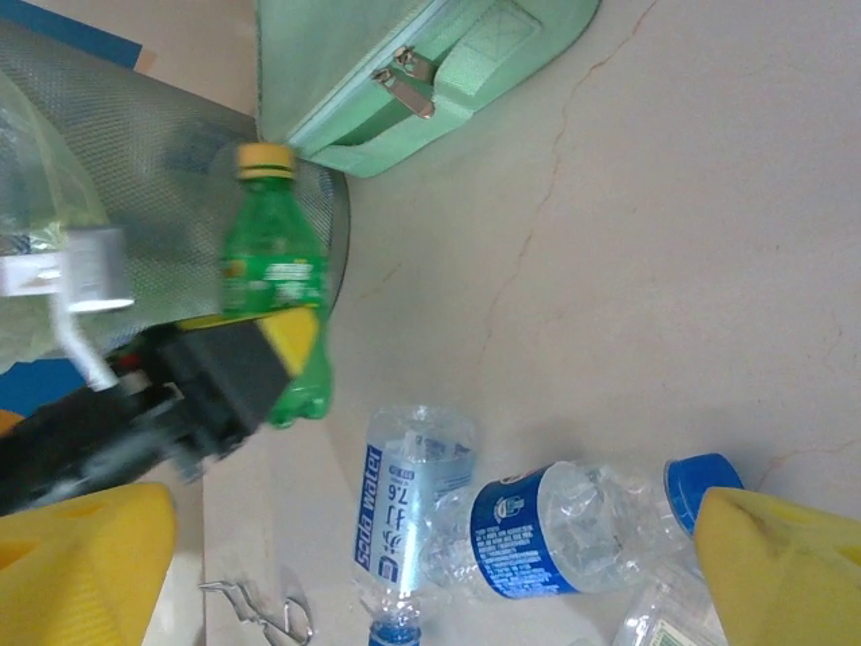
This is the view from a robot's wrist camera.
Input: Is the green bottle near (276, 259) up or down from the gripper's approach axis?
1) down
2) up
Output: 1) down
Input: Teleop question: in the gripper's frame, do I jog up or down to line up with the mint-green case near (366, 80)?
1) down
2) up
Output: 2) up
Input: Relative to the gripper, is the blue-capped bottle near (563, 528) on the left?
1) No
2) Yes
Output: 1) No
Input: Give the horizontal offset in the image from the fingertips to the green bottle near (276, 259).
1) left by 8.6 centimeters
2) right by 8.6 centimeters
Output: 1) left by 8.6 centimeters
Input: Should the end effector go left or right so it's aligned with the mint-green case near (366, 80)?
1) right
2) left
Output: 2) left
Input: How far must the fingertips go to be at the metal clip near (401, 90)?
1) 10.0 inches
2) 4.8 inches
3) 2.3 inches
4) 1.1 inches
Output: 1) 10.0 inches
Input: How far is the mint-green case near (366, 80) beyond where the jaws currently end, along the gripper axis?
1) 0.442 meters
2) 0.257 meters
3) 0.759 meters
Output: 2) 0.257 meters
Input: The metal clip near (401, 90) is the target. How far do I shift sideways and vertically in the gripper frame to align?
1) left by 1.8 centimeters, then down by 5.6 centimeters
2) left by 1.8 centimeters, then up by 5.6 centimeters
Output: 2) left by 1.8 centimeters, then up by 5.6 centimeters
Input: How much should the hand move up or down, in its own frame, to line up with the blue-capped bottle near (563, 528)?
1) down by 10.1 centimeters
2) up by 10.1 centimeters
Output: 1) down by 10.1 centimeters
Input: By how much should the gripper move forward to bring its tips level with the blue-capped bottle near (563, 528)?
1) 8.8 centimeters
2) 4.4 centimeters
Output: 1) 8.8 centimeters
